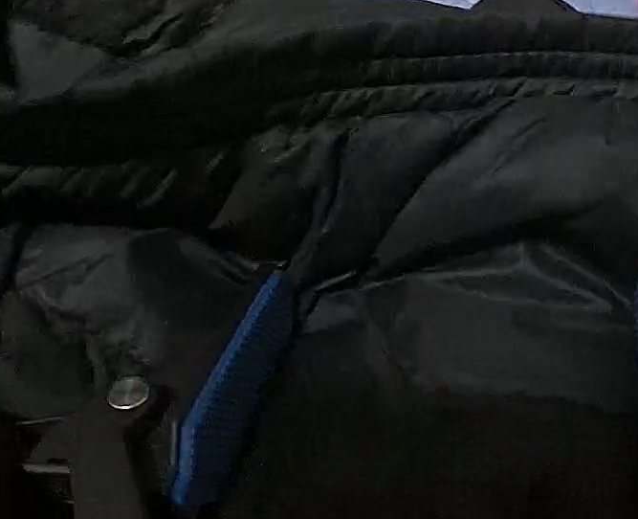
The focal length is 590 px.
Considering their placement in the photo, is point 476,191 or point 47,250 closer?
point 476,191

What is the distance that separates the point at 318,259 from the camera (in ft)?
0.494

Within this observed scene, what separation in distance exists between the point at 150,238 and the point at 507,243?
95 millimetres

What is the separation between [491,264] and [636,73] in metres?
0.067

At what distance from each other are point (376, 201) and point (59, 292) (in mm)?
93

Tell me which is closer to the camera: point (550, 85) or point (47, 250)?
point (550, 85)

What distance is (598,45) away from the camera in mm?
138

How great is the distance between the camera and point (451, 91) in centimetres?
14.4

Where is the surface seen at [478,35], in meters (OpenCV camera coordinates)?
(0.040, -0.057, 0.140)

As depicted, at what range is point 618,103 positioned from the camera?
137mm

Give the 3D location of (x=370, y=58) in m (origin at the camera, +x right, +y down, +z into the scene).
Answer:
(0.012, -0.051, 0.144)

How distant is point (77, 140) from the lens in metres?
0.154

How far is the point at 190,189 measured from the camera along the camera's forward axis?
15.7 cm

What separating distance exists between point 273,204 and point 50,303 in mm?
71

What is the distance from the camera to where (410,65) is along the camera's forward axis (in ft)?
0.474

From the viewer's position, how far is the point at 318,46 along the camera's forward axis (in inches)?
5.65

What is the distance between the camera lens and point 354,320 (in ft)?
0.468

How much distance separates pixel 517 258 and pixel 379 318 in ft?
0.120

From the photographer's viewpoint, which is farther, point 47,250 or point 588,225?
point 47,250

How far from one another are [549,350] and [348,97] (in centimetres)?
8.0

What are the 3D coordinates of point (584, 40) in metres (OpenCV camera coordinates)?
(0.070, -0.057, 0.138)
